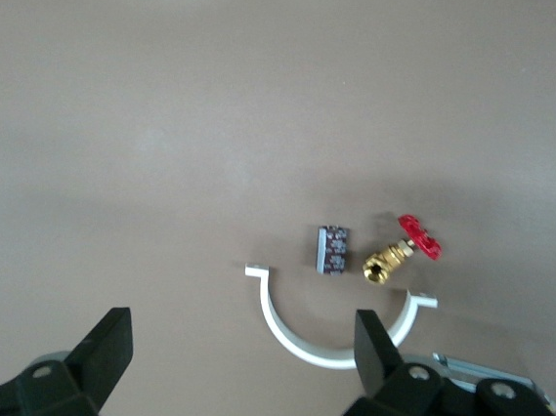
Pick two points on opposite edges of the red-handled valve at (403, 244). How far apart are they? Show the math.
Physical size ≈ 6.4 cm
Opposite edges: (366, 261), (427, 234)
Size in the image = √((427 − 366)² + (261 − 234)²) = 67 px
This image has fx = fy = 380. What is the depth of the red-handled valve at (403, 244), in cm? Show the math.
Depth = focal length × physical size / size in the image = 380 × 6.4 / 67 = 36.3 cm
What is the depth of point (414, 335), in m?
0.402
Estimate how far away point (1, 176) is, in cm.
47.0
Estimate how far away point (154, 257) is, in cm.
44.3
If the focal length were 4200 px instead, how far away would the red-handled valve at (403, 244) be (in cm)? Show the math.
Depth = focal length × physical size / size in the image = 4200 × 6.4 / 67 = 401.2 cm
